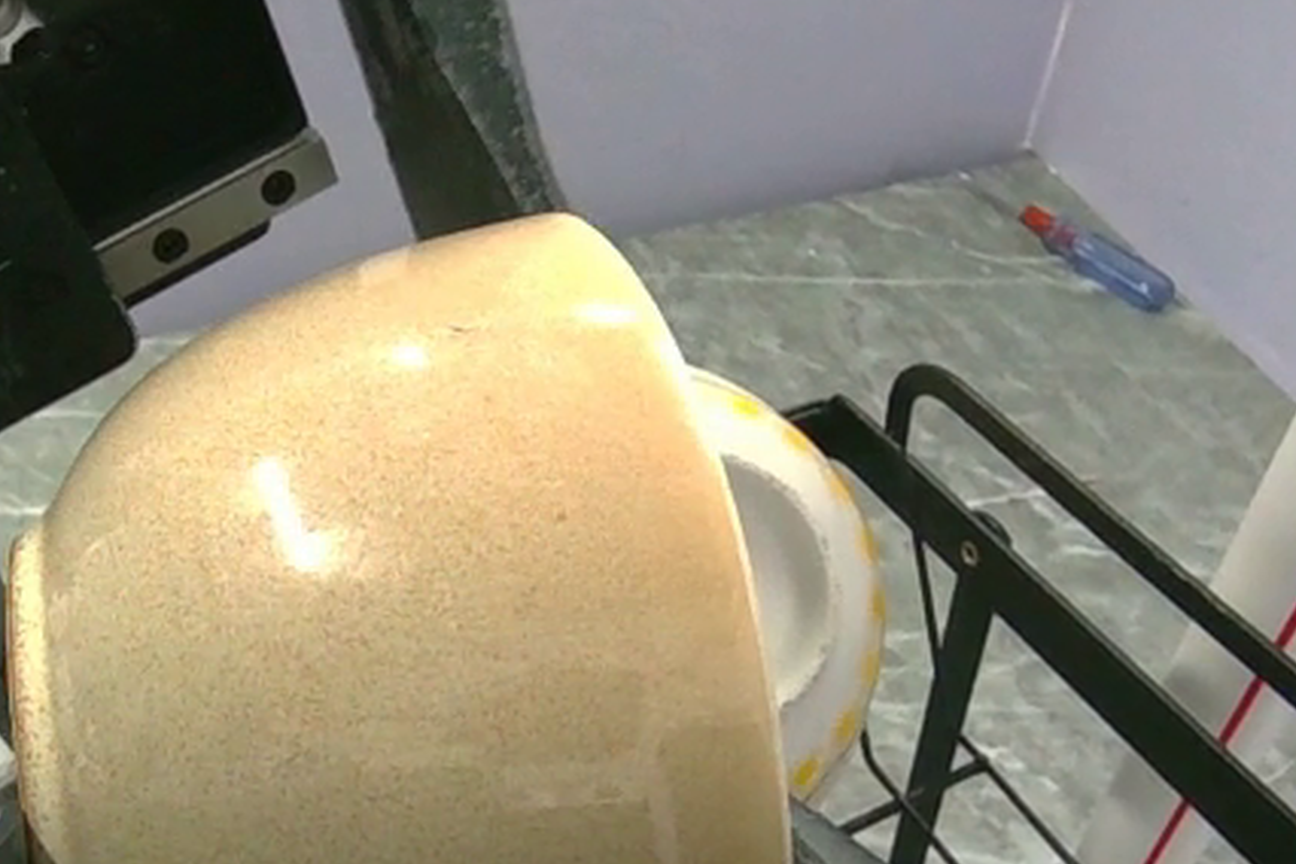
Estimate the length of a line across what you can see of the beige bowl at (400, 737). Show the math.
Real span ≈ 6.8 cm
Opposite edges: (27, 812), (771, 684)
Apparent span = √((771 - 27)² + (812 - 684)²) = 755 px
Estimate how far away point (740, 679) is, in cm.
10.5
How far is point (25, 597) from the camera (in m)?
0.127
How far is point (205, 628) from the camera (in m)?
0.112
